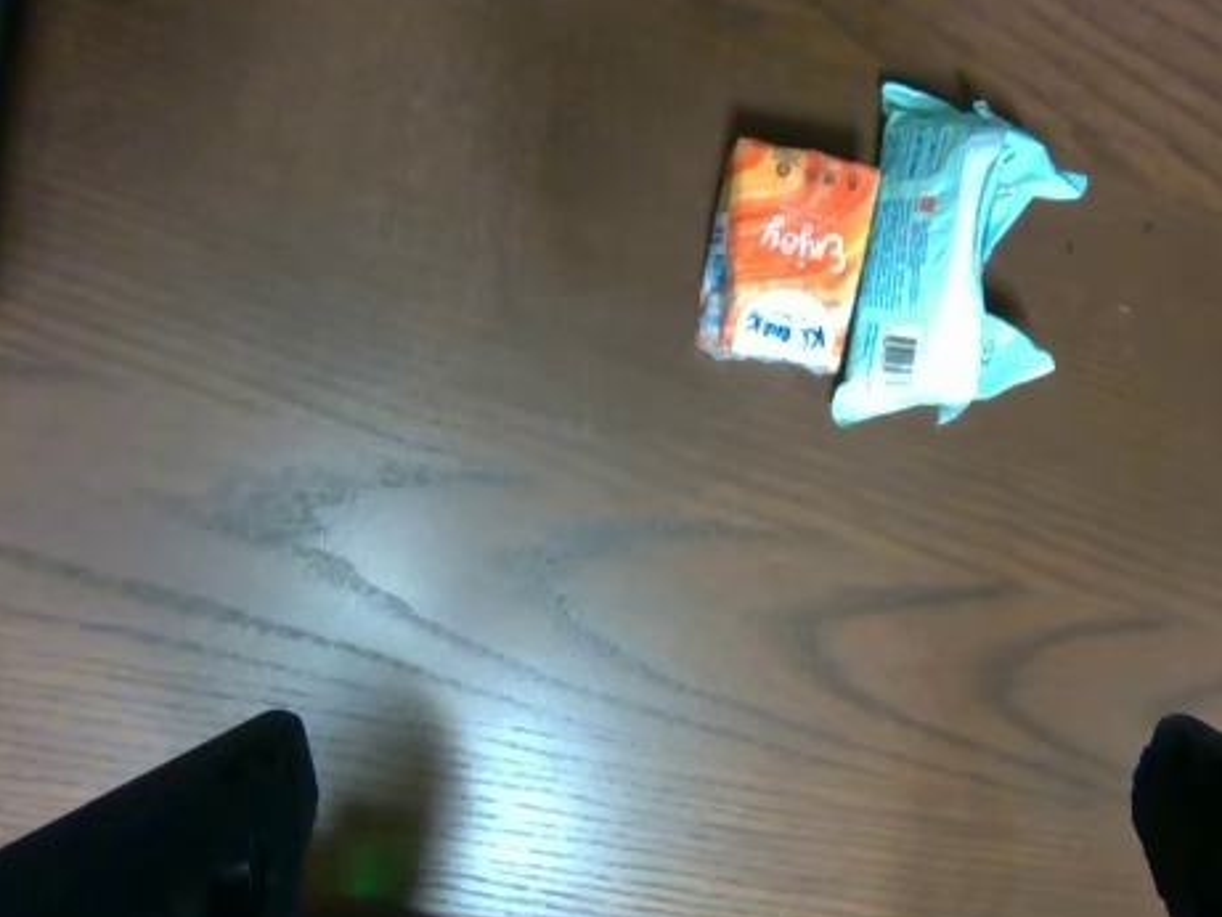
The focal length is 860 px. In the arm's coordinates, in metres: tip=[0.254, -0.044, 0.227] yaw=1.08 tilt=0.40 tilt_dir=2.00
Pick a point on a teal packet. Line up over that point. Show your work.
Teal packet: at (937, 353)
Spot straight below the gripper: (561, 456)
Gap right in the picture ≈ 0.133 m
Gap up in the picture ≈ 0.040 m
Picture right, in the arm's axes = (cos(yaw), sin(yaw)) = (cos(1.08), sin(1.08)) = (0.471, 0.882)
Picture up, in the arm's axes = (-sin(yaw), cos(yaw)) = (-0.882, 0.471)
Move = gap right × picture right + gap up × picture up = 0.133 × (0.471, 0.882) + 0.040 × (-0.882, 0.471) = (0.027, 0.136) m
New position = tip + move = (0.254, -0.044) + (0.027, 0.136) = (0.281, 0.092) m
Distance to move = √(0.027² + 0.136²) = 0.139 m
Already lined up (within 0.02 m)? 0.139 ≥ 0.02, so no
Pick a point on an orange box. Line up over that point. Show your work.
Orange box: at (796, 208)
Spot straight below the gripper: (561, 456)
Gap right in the picture ≈ 0.079 m
Gap up in the picture ≈ 0.091 m
Picture right, in the arm's axes = (cos(yaw), sin(yaw)) = (cos(1.08), sin(1.08)) = (0.471, 0.882)
Picture up, in the arm's axes = (-sin(yaw), cos(yaw)) = (-0.882, 0.471)
Move = gap right × picture right + gap up × picture up = 0.079 × (0.471, 0.882) + 0.091 × (-0.882, 0.471) = (-0.043, 0.113) m
New position = tip + move = (0.254, -0.044) + (-0.043, 0.113) = (0.211, 0.069) m
Distance to move = √((-0.043)² + 0.113²) = 0.121 m
Already lined up (within 0.02 m)? 0.121 ≥ 0.02, so no
